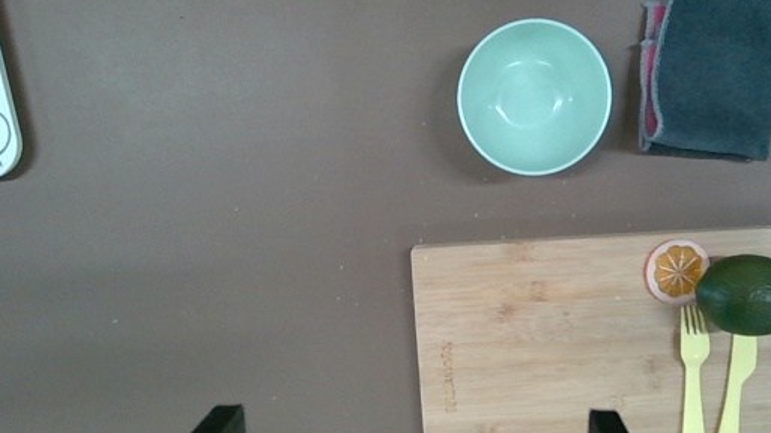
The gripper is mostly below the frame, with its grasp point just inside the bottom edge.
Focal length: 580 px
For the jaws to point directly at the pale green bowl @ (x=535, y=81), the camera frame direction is up.
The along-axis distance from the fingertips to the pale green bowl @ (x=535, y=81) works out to 341 mm.
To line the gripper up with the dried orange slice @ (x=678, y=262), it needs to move 204 mm to the right.
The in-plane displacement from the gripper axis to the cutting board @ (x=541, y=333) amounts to 87 mm to the right and 90 mm down.
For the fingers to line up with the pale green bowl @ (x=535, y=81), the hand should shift 77 mm to the right.
